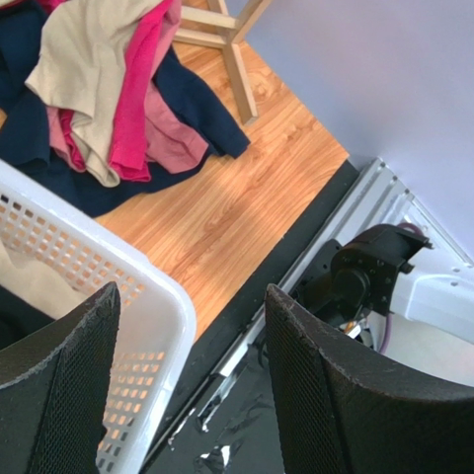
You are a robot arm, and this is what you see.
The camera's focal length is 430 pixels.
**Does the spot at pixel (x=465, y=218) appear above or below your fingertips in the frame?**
above

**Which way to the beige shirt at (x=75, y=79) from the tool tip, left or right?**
left

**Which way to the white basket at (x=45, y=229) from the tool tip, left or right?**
left

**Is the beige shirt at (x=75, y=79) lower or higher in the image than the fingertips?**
higher

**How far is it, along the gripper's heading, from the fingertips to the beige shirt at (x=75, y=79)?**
29.4 cm

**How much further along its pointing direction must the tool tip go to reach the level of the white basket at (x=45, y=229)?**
13.7 cm

